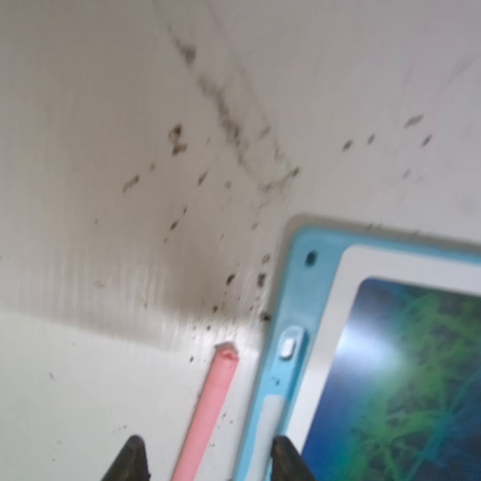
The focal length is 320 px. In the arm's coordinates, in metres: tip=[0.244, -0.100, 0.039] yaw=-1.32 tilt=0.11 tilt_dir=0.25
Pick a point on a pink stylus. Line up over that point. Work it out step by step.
Pink stylus: pixel (226, 359)
Going straight down, the gripper lands at: (210, 384)
Error right in the image ≈ 0.006 m
Error up in the image ≈ 0.012 m
Image right, in the arm's axes = (cos(yaw), sin(yaw)) = (cos(-1.32), sin(-1.32)) = (0.248, -0.969)
Image up, in the arm's axes = (-sin(yaw), cos(yaw)) = (0.969, 0.248)
Move = error right × image right + error up × image up = 0.006 × (0.248, -0.969) + 0.012 × (0.969, 0.248) = (0.013, -0.003) m
Goal = tip + move = (0.244, -0.100) + (0.013, -0.003) = (0.257, -0.103) m
Length of the move = √(0.013² + (-0.003)²) = 0.013 m
Lined up already (within 0.02 m)? 0.013 < 0.02, so yes
